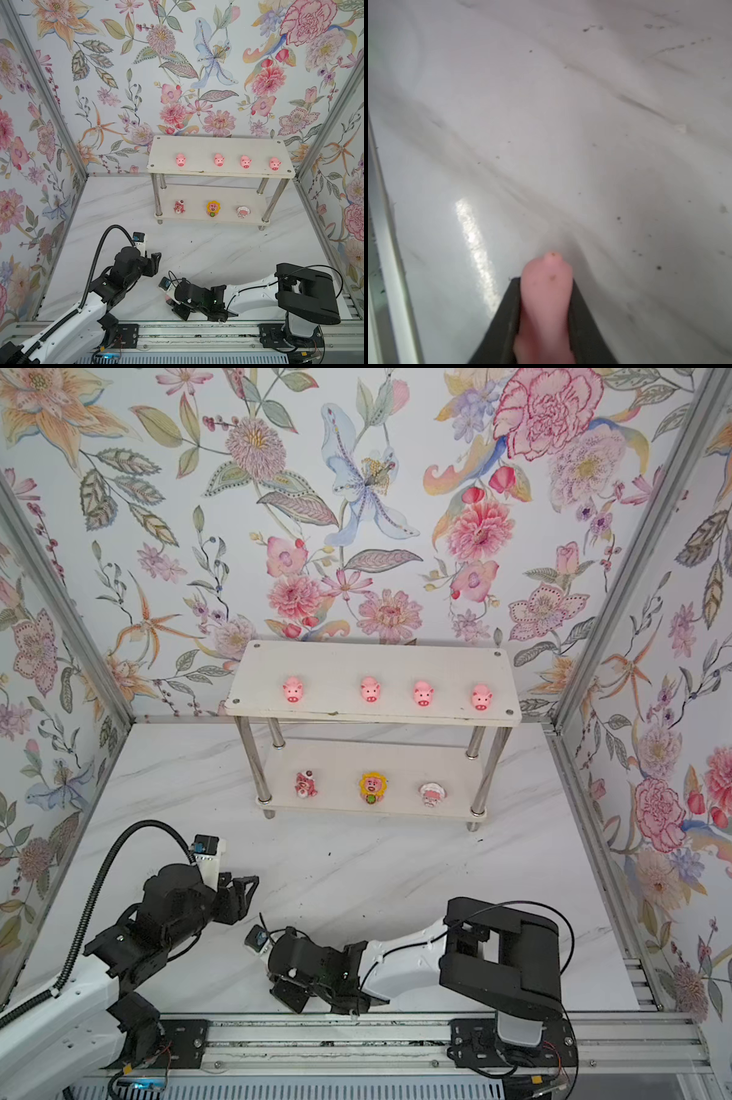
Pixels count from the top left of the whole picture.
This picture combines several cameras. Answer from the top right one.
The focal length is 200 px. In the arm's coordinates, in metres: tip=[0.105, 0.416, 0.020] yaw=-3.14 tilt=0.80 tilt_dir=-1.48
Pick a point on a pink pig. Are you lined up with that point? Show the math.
Pink pig: at (546, 302)
Where the gripper would land if lowered vertically: (538, 288)
Offset right in the picture ≈ 0.005 m
Offset up in the picture ≈ -0.001 m
Picture right, in the arm's axes = (cos(yaw), sin(yaw)) = (cos(-3.14), sin(-3.14)) = (-1.000, -0.002)
Picture up, in the arm's axes = (-sin(yaw), cos(yaw)) = (0.002, -1.000)
Move = offset right × picture right + offset up × picture up = 0.005 × (-1.000, -0.002) + (-0.001) × (0.002, -1.000) = (-0.005, 0.001) m
Target = tip + move = (0.105, 0.416) + (-0.005, 0.001) = (0.100, 0.417) m
Length of the move = √((-0.005)² + 0.001²) = 0.005 m
Lined up (within 0.02 m)? 0.005 < 0.02, so yes
